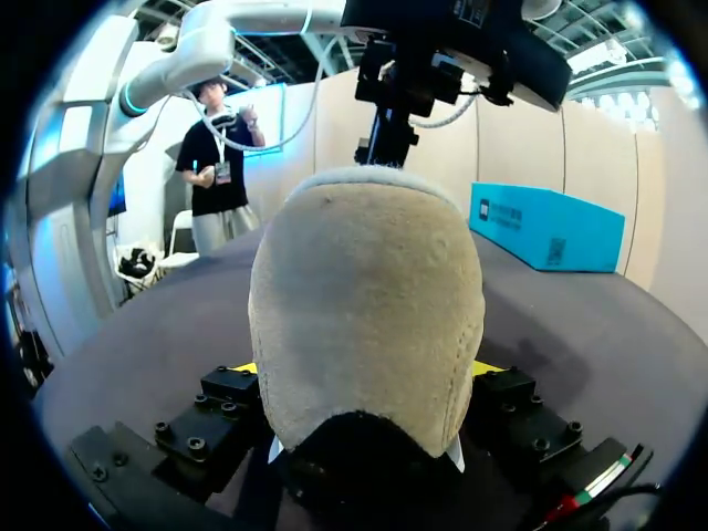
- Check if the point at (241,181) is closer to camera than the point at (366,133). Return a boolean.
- true
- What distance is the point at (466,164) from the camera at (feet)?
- Its depth is about 5.3 feet.
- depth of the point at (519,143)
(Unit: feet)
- Looks like 4.6 feet.
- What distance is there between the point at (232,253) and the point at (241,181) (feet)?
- My estimate is 3.3 feet.
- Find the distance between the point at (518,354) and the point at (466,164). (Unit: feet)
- Close to 6.1 feet.
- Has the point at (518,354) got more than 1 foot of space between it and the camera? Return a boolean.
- false
